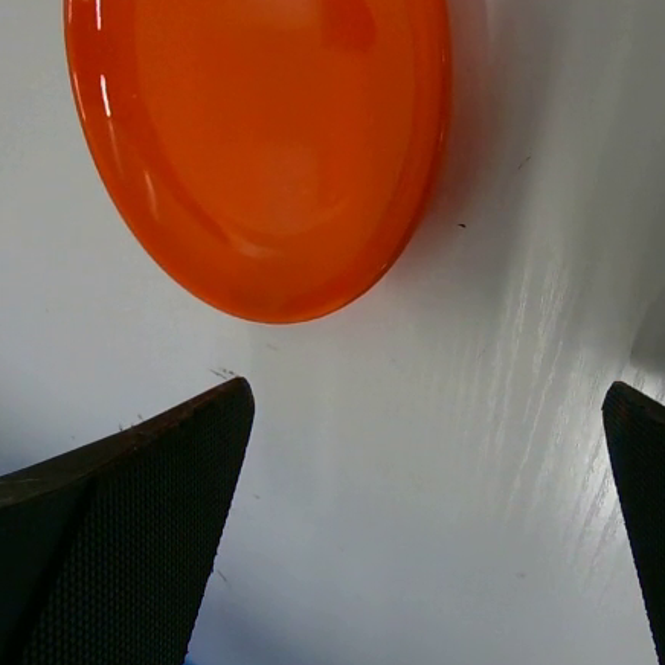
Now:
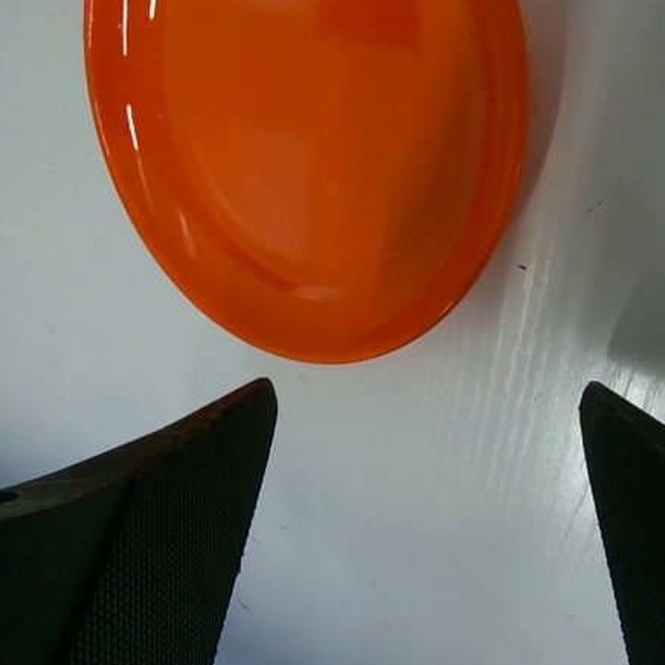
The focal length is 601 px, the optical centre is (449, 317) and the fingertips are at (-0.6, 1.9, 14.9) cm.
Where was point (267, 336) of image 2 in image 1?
[236, 301]
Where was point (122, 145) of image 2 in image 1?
[96, 112]
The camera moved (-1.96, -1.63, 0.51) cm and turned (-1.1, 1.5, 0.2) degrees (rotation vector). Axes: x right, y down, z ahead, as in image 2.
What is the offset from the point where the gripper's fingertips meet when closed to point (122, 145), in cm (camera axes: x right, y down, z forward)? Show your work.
In image 1: (96, 112)
Lens distortion: small
Corrected for the turn = (96, 112) rotated by (1.1, -1.5, -0.2) degrees = (71, 97)
Parallax in x = 71 - 122 = -51 px
Pixels from centre = 71 - 449 = -378 px
Depth = (focal length * move right - pixels from centre * move ahead) / parallax = (601 * (-1.96) - (-378) * 0.51) / (-51) = (-1177.96 - (-192.78)) / (-51) = -985.18 / (-51) = 19.3 cm
Right of the camera: about -10.6 cm
Down from the camera: about -5.6 cm
From the fingertips = (right, down, depth) - fingertips = (-10.6, -5.6, 19.3) - (-0.6, 1.9, 14.9) = (-10.0, -7.5, 4.4) cm
Between the fingers? no
